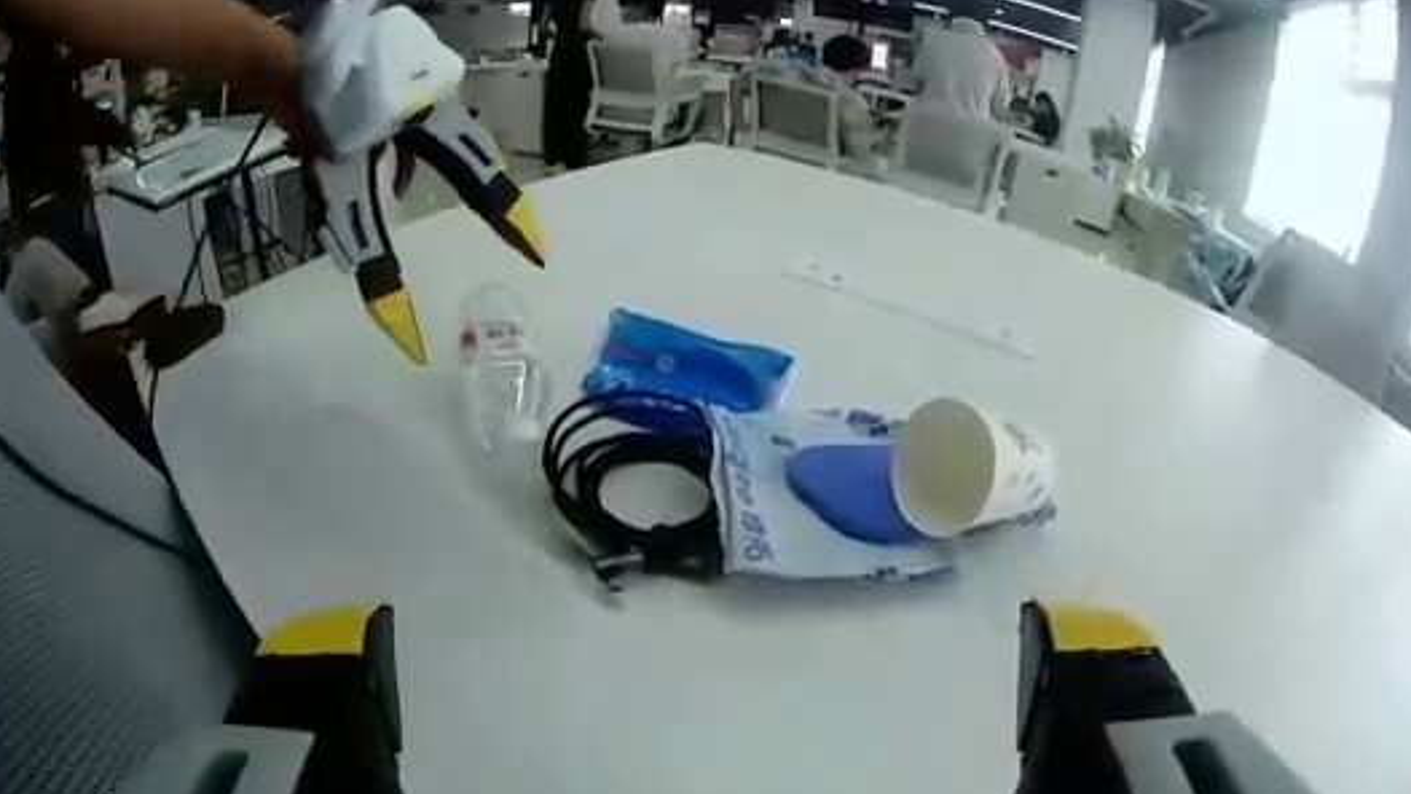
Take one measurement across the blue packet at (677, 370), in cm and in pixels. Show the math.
Real size ~ 12.8 cm
Opposite edges: (599, 350), (778, 398)
Size in the image = sqrt((778 - 599)**2 + (398 - 350)**2) = 185 px
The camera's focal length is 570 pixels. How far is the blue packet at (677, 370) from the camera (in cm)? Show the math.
Distance = focal length * real size / size in the image = 570 * 12.8 / 185 = 39.4 cm
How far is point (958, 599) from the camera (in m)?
0.262
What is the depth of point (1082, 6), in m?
3.652
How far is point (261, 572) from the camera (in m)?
0.219
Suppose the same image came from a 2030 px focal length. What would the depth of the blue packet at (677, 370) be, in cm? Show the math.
Distance = focal length * real size / size in the image = 2030 * 12.8 / 185 = 140.5 cm
